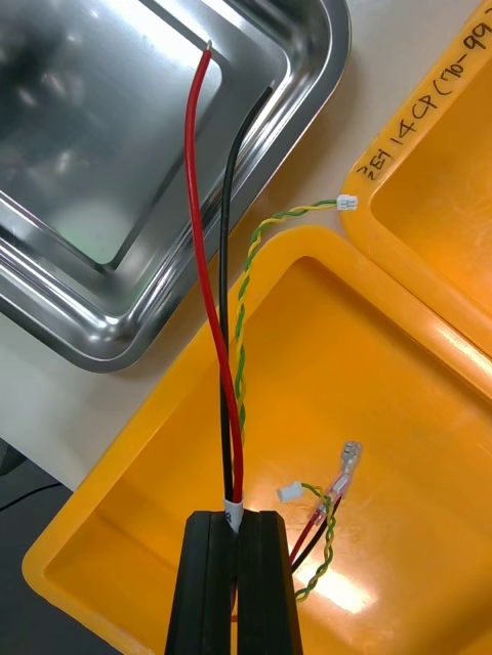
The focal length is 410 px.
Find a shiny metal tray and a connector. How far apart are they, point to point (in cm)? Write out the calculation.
Shiny metal tray: pixel (94, 221), depth ≈ 26.8 cm
Connector: pixel (296, 489), depth ≈ 29.9 cm
Offset across the image ≈ 23.6 cm
Depth offset = 29.9 − 26.8 = 3.1 cm
Distance = √(offset across the image² + depth offset²) = √(23.6² + 3.1²) = 23.8 cm
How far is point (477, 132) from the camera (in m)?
0.225
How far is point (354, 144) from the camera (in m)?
0.236
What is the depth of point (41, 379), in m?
0.309
